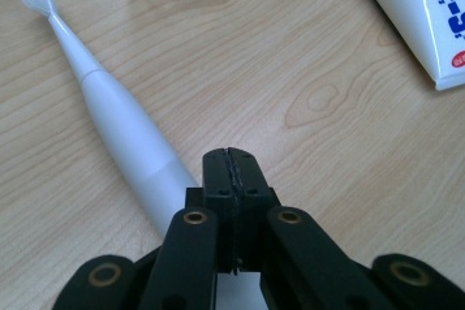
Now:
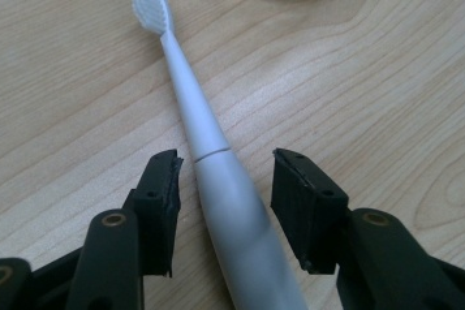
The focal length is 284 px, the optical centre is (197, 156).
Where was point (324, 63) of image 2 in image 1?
[208, 27]
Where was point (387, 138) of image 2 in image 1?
[258, 70]
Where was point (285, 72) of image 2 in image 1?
[178, 33]
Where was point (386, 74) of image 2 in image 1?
[254, 32]
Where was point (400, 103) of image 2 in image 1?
[267, 48]
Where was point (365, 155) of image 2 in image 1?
[242, 81]
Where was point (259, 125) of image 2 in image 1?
[158, 66]
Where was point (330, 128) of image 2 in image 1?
[213, 65]
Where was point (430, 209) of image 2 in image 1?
[297, 113]
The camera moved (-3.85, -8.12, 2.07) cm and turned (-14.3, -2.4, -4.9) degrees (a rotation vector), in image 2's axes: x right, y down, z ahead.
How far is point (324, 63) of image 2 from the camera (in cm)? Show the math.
In image 1: (208, 27)
Lens distortion: small
With the camera's turn undone = (208, 27) rotated by (14.3, 2.4, 4.9) degrees = (239, -70)
Parallax in y = -70 - 63 = -133 px
Pixels from centre = -70 - 156 = -226 px
Depth = (focal length × move down - pixels from centre × move ahead) / parallax = (284 × (-8.12) - (-226) × 2.07) / (-133) = (-2306.08 - (-467.82)) / (-133) = -1838.26 / (-133) = 13.8 cm
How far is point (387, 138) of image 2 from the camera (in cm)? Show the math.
In image 1: (258, 70)
Lens distortion: small
With the camera's turn undone = (258, 70) rotated by (14.3, 2.4, 4.9) degrees = (290, -10)
Parallax in y = -10 - 138 = -148 px
Pixels from centre = -10 - 156 = -166 px
Depth = (focal length × move down - pixels from centre × move ahead) / parallax = (284 × (-8.12) - (-166) × 2.07) / (-148) = (-2306.08 - (-343.62)) / (-148) = -1962.46 / (-148) = 13.3 cm
